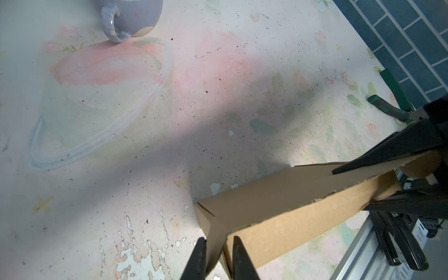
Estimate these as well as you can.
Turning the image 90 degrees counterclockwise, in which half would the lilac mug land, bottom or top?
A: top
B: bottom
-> B
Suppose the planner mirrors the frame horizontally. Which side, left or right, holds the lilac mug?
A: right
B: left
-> A
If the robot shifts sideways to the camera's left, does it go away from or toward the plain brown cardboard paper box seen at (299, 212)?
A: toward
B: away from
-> B
